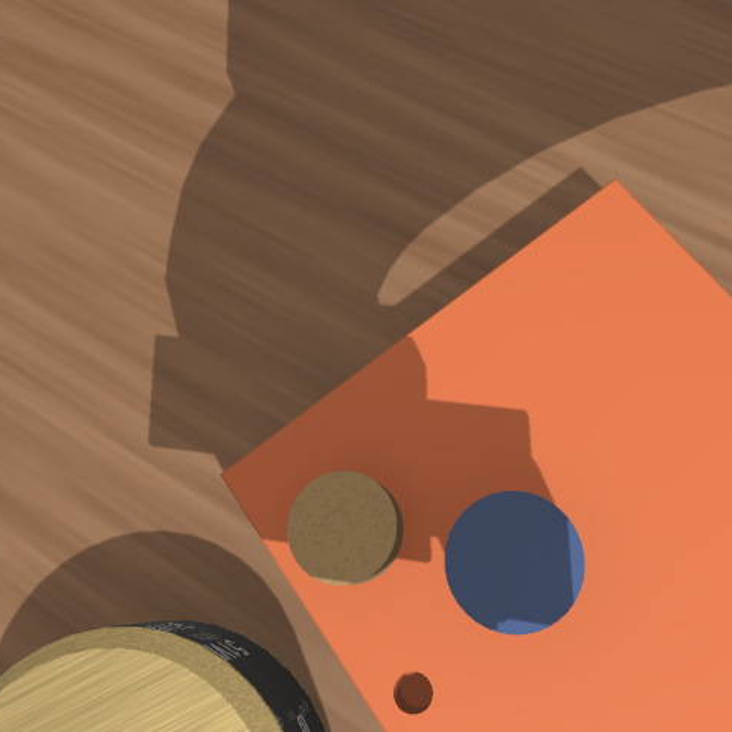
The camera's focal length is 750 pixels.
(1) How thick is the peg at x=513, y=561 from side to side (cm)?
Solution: 2.7 cm
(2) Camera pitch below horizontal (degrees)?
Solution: 70 degrees
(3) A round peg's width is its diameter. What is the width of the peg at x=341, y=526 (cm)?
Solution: 2.4 cm
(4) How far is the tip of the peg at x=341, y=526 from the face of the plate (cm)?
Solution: 0.9 cm
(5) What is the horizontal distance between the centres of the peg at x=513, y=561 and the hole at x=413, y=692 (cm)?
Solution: 3.5 cm
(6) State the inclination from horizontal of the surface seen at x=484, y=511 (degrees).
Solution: 0 degrees
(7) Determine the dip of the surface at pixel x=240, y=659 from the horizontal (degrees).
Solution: 90 degrees
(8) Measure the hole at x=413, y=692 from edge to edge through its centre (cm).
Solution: 0.9 cm
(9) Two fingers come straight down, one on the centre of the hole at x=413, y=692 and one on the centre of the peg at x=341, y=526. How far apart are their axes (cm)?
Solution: 3.7 cm
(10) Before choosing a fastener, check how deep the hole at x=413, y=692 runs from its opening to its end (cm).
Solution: 1.0 cm
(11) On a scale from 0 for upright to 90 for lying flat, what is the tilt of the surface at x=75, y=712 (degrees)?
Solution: 90 degrees
